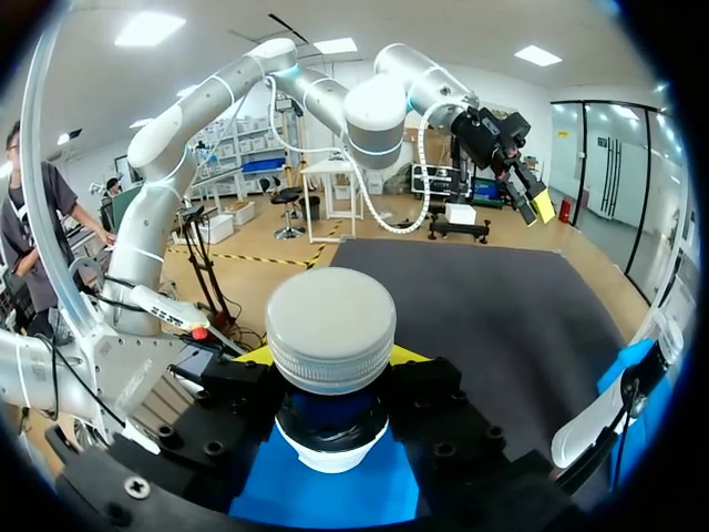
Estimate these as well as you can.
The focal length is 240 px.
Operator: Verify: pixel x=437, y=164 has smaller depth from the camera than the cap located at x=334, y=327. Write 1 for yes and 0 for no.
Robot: 0
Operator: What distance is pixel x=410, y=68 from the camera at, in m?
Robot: Approximately 0.266 m
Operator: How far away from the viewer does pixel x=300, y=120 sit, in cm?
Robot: Approximately 363.2 cm
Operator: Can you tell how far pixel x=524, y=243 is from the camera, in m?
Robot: Approximately 2.136 m
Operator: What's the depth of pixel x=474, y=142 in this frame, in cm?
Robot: Approximately 25.3 cm
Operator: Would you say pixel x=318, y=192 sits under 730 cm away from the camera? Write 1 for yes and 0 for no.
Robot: 1
